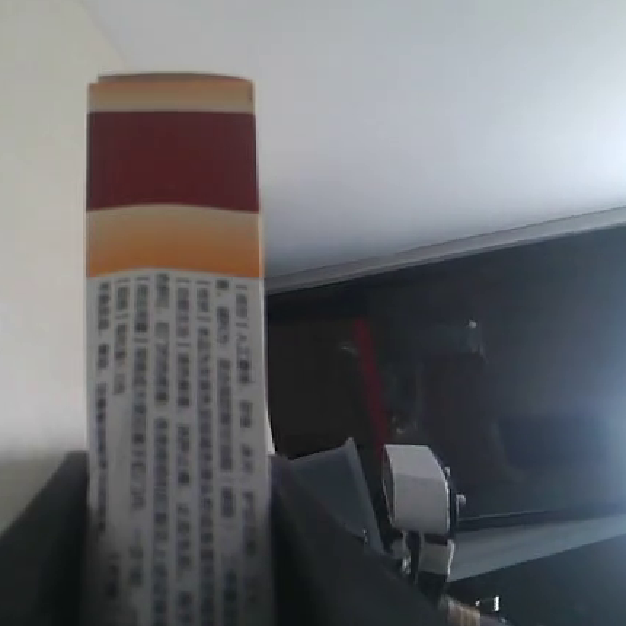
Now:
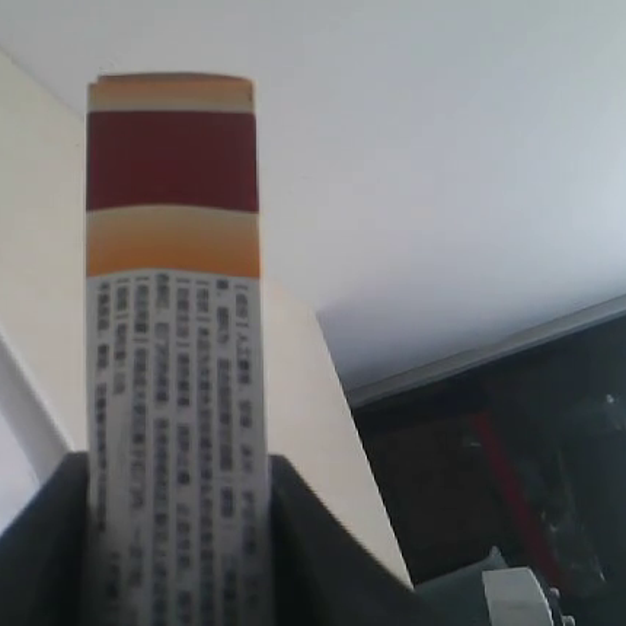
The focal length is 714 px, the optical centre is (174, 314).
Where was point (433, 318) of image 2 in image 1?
[333, 224]
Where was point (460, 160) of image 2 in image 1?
[392, 67]
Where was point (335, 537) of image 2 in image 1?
on the gripper
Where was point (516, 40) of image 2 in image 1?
out of view
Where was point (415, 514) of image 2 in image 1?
[282, 406]
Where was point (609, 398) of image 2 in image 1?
[471, 322]
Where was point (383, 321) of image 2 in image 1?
[288, 220]
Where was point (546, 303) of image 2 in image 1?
[437, 225]
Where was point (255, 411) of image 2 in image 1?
moved
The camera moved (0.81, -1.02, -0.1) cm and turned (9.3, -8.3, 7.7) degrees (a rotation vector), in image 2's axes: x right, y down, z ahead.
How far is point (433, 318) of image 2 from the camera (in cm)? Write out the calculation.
In image 1: (333, 224)
Lens distortion: small
Corrected for the turn = (333, 224) rotated by (-9.3, 8.3, -7.7) degrees = (437, 311)
Disparity in y = 311 - 318 = -7 px, too small to triangulate
Depth by eye ≈ 102.8 cm
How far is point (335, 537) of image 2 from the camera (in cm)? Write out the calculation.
In image 1: it moves with the camera, so can't triangulate
Depth by eye ≈ 8.9 cm
